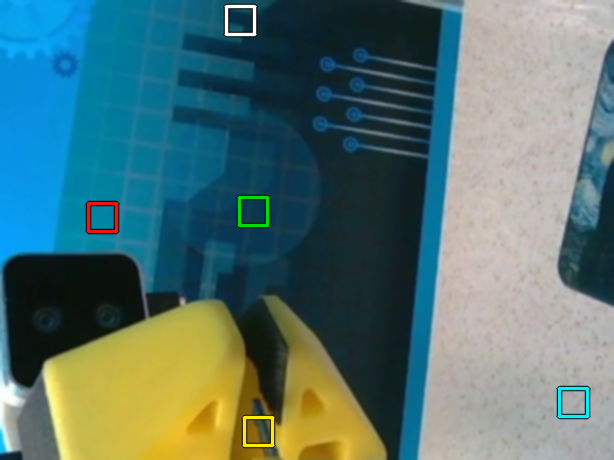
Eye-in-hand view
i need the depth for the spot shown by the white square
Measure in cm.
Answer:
75.5 cm
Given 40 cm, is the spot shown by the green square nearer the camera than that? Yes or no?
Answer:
no
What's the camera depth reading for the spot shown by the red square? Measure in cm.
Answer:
69.8 cm
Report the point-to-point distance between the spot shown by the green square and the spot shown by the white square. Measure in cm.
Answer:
22.6 cm
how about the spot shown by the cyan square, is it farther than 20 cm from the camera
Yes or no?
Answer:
yes
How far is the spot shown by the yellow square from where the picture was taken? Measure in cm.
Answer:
11.7 cm
